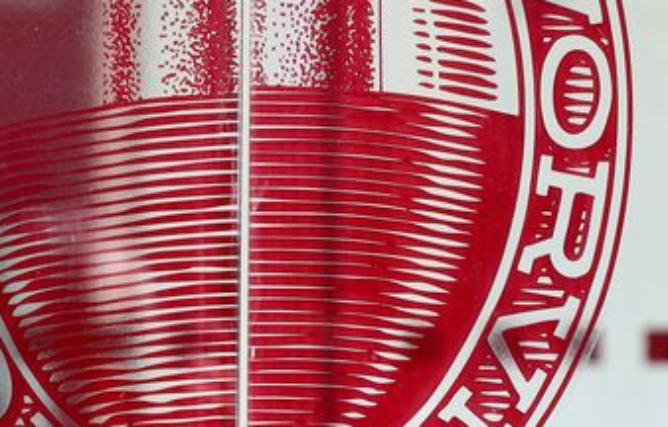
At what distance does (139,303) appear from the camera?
2.81 meters

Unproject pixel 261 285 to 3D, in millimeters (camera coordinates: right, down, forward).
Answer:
(-115, 115, 2818)

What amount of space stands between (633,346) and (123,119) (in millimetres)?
895

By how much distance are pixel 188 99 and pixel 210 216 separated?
19 cm

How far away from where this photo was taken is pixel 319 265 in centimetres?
282

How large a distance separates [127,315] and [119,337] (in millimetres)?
37

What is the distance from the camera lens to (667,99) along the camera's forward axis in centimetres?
284

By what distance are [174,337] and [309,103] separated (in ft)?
1.41

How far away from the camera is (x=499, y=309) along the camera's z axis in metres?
2.81

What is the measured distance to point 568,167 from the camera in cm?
281

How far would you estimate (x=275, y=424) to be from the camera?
282cm

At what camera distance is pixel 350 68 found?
2814 mm

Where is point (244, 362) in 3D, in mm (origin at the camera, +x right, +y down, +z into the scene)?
(-143, 237, 2812)

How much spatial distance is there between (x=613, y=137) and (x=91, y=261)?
86 centimetres

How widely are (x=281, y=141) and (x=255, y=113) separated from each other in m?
0.06

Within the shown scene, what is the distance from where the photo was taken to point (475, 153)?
2.81m

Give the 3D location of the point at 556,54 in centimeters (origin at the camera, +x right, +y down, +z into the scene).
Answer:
(35, -25, 280)

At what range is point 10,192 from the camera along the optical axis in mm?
2809
